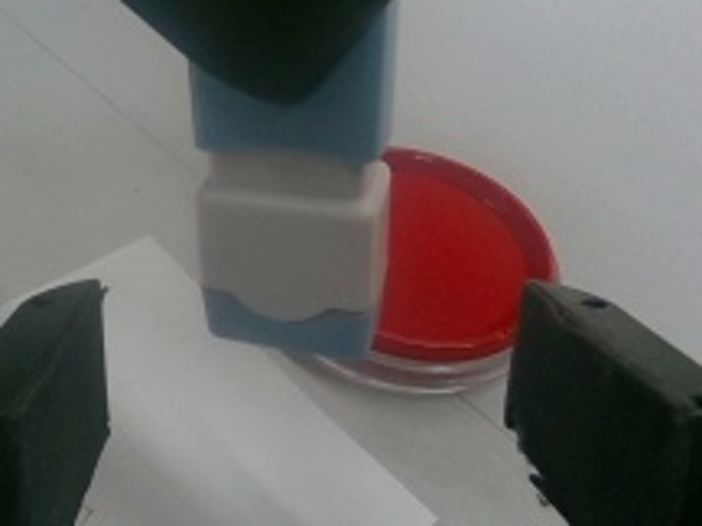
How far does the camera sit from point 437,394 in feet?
0.575

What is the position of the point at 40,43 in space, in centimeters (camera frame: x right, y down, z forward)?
(-11.4, -8.1, 25.0)

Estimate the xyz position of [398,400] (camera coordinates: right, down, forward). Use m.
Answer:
(0.011, 0.033, 0.172)

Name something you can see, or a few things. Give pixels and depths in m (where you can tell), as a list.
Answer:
- white cap (290, 235)
- red dish (456, 264): 0.189 m

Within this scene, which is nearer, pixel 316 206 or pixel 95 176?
pixel 316 206

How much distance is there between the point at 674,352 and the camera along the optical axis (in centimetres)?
8.6

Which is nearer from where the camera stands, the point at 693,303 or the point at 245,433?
the point at 245,433

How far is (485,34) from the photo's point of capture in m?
0.307

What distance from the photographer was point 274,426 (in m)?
0.160

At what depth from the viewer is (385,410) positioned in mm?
169

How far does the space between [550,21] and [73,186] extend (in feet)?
0.731

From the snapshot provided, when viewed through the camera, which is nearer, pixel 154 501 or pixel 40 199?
pixel 154 501

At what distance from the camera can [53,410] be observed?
7.3cm

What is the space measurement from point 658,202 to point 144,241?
0.166 metres

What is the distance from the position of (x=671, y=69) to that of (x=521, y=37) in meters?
0.061

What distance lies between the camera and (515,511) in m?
0.158

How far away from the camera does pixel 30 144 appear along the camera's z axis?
211 millimetres

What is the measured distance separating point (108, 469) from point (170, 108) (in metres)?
0.133
